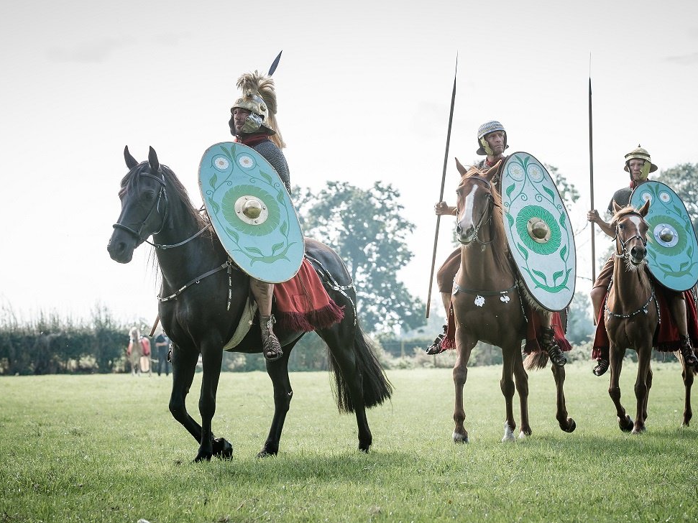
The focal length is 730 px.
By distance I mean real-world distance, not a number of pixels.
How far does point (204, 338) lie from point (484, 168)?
4298mm

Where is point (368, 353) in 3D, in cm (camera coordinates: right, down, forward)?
(25, 116, 910)

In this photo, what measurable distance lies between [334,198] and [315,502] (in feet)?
227

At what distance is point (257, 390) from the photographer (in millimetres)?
19291

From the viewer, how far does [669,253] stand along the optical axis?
34.4 feet

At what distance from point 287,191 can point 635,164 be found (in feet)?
19.4

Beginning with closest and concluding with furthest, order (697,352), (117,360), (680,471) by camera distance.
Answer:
(680,471) < (697,352) < (117,360)

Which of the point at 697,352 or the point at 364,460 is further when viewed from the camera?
the point at 697,352

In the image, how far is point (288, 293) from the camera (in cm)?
797

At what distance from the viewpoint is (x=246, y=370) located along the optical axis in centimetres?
3326

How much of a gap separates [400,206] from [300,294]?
6707 centimetres

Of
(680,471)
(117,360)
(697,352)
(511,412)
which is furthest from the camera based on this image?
(117,360)

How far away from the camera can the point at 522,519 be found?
479cm

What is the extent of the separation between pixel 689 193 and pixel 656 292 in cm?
6294

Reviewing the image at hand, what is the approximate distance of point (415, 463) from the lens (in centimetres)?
701

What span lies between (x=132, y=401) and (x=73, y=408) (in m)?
1.60

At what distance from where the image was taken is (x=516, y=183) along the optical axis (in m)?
9.24

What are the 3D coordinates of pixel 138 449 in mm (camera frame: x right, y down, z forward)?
(-2461, 2199, 8646)

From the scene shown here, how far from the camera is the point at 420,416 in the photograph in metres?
12.3

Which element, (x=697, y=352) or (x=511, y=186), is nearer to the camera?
(x=511, y=186)

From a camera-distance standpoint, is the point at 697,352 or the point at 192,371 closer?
the point at 192,371

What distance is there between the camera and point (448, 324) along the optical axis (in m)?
9.72

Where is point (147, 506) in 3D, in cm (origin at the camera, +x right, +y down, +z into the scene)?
(-145, 176, 531)
